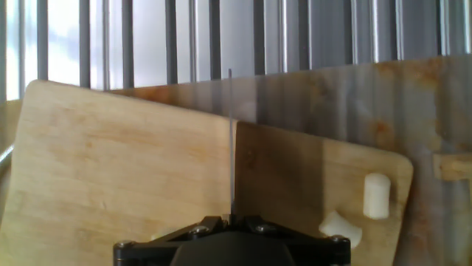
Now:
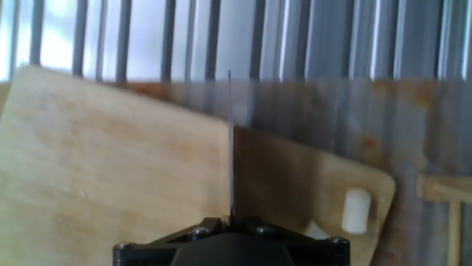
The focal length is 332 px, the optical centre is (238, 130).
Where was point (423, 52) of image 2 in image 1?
[425, 32]
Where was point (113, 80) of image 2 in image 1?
[121, 89]
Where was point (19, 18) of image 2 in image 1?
[24, 42]
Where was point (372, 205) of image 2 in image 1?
[392, 189]
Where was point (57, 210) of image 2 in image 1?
[78, 224]
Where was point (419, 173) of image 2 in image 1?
[435, 153]
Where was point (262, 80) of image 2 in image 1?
[267, 75]
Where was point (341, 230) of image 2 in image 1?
[363, 217]
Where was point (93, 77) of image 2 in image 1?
[101, 89]
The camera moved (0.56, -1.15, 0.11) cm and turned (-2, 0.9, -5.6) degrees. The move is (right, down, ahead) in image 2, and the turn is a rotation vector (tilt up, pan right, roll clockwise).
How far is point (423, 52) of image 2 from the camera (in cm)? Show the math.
Match in image 1: (425, 32)
Lens distortion: small
With the camera's turn undone = (425, 32) rotated by (2, -0.9, 5.6) degrees = (429, 39)
Disparity in y = 39 - 52 = -13 px
Pixels from centre = 39 - 130 = -91 px
Depth = (focal length * move down - pixels from centre * move ahead) / disparity = (332 * (-1.15) - (-91) * 0.11) / (-13) = (-381.8 - (-10.01)) / (-13) = -371.79 / (-13) = 28.6 cm
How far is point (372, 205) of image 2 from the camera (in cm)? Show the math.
Match in image 1: (392, 189)
Lens distortion: small
With the camera's turn undone = (392, 189) rotated by (2, -0.9, 5.6) degrees = (379, 191)
Disparity in y = 191 - 205 = -14 px
Pixels from centre = 191 - 130 = 61 px
Depth = (focal length * move down - pixels from centre * move ahead) / disparity = (332 * (-1.15) - 61 * 0.11) / (-14) = (-381.8 - 6.71) / (-14) = -388.51 / (-14) = 27.8 cm
